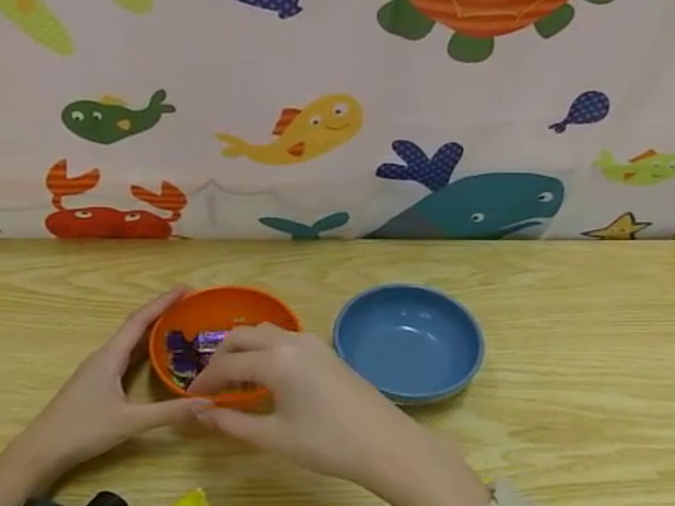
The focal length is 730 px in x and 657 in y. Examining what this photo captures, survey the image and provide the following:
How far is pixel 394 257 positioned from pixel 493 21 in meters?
0.259

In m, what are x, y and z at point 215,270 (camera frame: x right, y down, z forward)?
(-0.110, 0.018, 0.653)

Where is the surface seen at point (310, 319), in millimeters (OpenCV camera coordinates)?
(-22, 61, 603)

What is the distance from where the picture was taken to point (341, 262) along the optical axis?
0.675 meters

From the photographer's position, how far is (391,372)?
55.3cm

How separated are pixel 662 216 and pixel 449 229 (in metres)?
0.203

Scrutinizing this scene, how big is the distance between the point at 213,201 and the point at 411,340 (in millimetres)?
208

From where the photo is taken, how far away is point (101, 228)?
660 mm

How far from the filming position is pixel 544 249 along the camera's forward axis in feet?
2.320

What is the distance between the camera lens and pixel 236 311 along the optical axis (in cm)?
56.2

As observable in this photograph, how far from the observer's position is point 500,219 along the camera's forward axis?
685 millimetres

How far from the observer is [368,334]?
0.568 m

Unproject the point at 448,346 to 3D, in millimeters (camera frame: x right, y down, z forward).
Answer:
(86, 80, 568)

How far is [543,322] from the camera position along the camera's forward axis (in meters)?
0.641

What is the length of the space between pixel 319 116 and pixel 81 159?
0.189 metres

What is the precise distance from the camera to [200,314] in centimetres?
56.1
